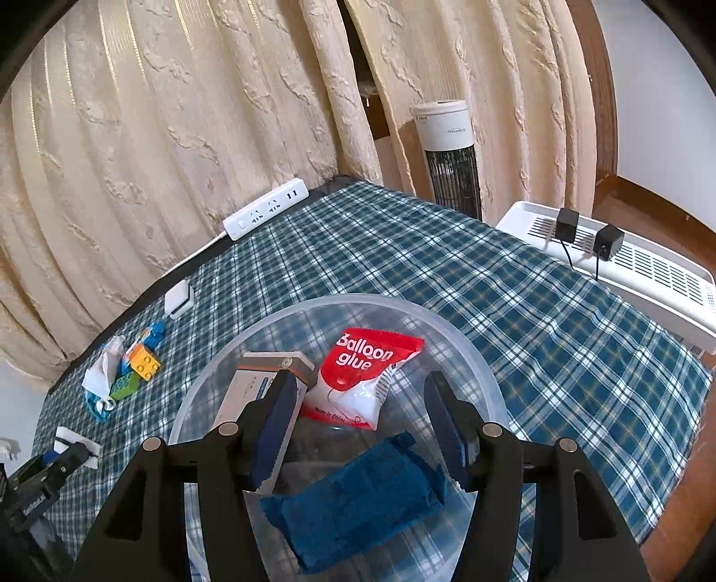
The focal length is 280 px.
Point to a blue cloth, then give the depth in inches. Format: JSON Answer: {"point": [358, 506], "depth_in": 4.3}
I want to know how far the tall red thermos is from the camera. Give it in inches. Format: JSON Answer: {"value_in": null}
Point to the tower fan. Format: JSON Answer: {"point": [447, 151]}
